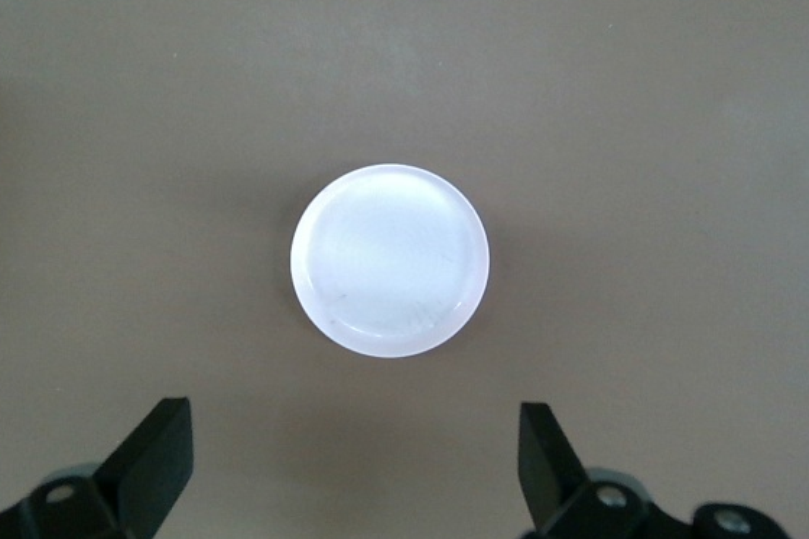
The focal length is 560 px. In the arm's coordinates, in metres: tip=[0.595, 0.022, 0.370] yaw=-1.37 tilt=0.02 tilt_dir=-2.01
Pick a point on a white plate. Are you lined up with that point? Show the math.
White plate: pixel (389, 244)
Going straight down, the gripper lands at: (376, 225)
Error right in the picture ≈ 0.012 m
Error up in the picture ≈ -0.020 m
Picture right, in the arm's axes = (cos(yaw), sin(yaw)) = (cos(-1.37), sin(-1.37)) = (0.199, -0.980)
Picture up, in the arm's axes = (-sin(yaw), cos(yaw)) = (0.980, 0.199)
Move = error right * picture right + error up * picture up = 0.012 * (0.199, -0.980) + (-0.020) * (0.980, 0.199) = (-0.017, -0.016) m
Target = tip + move = (0.595, 0.022) + (-0.017, -0.016) = (0.578, 0.006) m
Length of the move = sqrt((-0.017)^2 + (-0.016)^2) = 0.023 m
Lined up (within 0.02 m)? 0.023 >= 0.02, so no
